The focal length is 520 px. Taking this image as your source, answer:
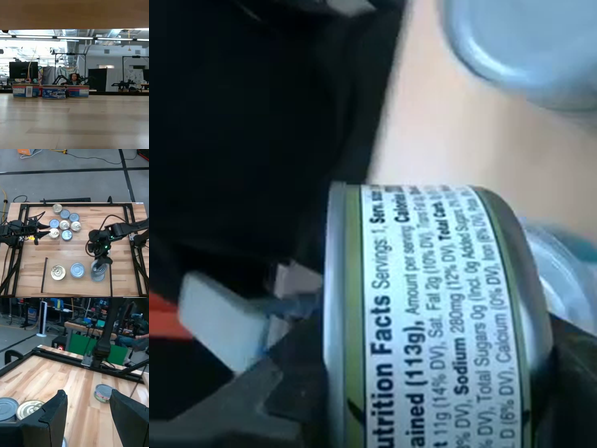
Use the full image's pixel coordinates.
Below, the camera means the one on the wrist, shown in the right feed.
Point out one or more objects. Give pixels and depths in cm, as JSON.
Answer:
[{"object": "green label", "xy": [440, 347], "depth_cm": 7.8}]

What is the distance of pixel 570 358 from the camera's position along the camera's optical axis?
3.03 inches

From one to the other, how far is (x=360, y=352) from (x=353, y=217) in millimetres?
26

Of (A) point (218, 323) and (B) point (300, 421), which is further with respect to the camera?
(A) point (218, 323)

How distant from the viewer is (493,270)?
0.280 feet

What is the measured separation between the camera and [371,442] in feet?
0.244

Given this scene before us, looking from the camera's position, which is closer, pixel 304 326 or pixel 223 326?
pixel 304 326

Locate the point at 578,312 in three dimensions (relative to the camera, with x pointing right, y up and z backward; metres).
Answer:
(0.063, -0.027, -0.159)

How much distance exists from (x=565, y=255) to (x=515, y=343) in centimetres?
9.5

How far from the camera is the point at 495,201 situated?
10.0 cm

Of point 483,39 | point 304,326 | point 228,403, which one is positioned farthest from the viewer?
point 483,39

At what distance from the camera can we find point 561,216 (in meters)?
0.209

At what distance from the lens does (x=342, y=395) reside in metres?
0.076

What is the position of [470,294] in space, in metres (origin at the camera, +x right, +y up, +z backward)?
(0.015, -0.011, -0.082)

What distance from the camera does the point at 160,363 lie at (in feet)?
4.393

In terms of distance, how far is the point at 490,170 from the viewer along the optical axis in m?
0.239

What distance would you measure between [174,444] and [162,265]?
917 millimetres
